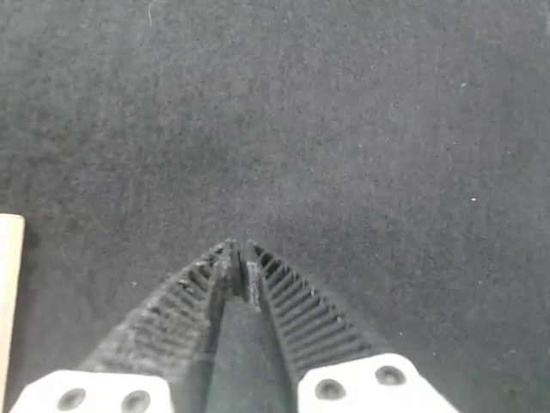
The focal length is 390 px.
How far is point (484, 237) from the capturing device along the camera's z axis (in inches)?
6.08

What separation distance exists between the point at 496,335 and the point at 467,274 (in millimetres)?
26

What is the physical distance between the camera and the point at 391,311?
0.15 metres

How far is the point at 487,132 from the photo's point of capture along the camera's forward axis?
15.9 cm

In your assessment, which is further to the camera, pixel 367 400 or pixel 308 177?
pixel 308 177

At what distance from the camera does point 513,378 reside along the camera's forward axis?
150mm

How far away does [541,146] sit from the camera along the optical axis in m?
0.16

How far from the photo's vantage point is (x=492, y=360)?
15.0 cm

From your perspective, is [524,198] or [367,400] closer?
[367,400]

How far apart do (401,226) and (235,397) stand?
0.09 m

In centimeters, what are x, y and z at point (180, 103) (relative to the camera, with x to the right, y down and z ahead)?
(-3.5, -3.8, 15.4)

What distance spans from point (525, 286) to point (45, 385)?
163mm

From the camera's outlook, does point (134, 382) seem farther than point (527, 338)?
No

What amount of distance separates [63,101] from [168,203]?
0.188ft

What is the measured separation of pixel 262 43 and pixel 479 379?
15.6 cm

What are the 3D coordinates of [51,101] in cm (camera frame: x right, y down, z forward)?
(-8.5, -3.8, 15.2)

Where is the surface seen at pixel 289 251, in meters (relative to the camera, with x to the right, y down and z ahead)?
(0.007, 0.020, 0.150)

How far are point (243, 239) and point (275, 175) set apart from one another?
28 millimetres

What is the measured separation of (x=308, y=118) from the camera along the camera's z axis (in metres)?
0.16

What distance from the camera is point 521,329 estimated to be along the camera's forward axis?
152 mm

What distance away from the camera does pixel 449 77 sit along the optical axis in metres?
0.16
